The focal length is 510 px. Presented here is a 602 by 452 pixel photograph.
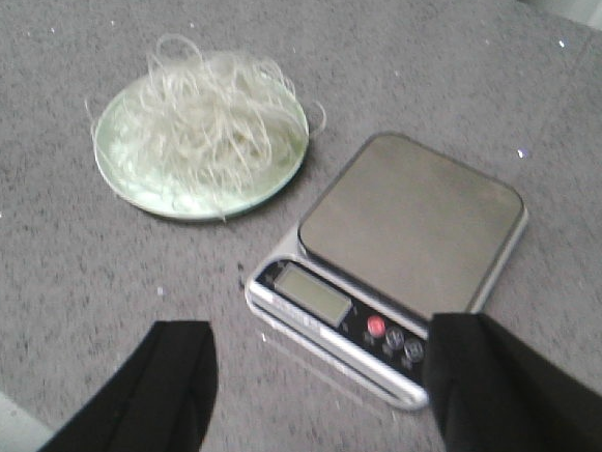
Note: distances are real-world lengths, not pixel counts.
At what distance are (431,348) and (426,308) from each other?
9.84 inches

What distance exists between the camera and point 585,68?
54.3 cm

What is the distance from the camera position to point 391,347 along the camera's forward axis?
0.346 m

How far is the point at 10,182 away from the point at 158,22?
0.792 feet

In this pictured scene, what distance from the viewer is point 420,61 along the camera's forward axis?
1.771ft

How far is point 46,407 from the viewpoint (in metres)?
0.341

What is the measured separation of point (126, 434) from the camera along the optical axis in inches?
3.00

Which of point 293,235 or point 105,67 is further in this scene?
point 105,67

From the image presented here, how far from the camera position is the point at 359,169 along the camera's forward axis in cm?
40.9

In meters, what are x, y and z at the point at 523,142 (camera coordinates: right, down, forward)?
(0.211, -0.079, 0.481)

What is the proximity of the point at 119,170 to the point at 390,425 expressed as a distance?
11.40 inches

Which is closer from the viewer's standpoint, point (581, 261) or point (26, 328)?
point (26, 328)

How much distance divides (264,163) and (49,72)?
10.29 inches

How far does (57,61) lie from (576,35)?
22.17 inches

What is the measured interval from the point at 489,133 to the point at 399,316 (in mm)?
229

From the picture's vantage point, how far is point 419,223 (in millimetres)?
383

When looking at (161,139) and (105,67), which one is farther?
(105,67)

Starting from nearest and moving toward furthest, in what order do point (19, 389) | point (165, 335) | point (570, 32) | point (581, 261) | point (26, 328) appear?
point (165, 335) < point (19, 389) < point (26, 328) < point (581, 261) < point (570, 32)

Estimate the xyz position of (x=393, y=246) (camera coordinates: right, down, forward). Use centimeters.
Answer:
(6.7, 1.5, 37.2)

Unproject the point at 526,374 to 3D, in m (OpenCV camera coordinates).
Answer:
(0.037, 0.025, 0.085)

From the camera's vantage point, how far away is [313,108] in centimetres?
49.7

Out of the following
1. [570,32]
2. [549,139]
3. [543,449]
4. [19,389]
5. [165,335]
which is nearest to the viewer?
[543,449]

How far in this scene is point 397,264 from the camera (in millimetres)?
364
